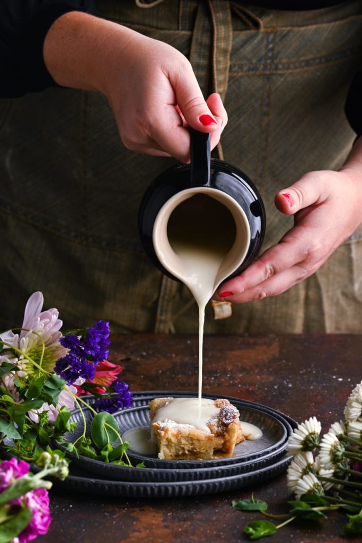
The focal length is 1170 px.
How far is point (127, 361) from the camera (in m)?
1.214
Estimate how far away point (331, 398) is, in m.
1.110
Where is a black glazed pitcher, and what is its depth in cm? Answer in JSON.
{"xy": [202, 211], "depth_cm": 102.3}
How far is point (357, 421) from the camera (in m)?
0.899
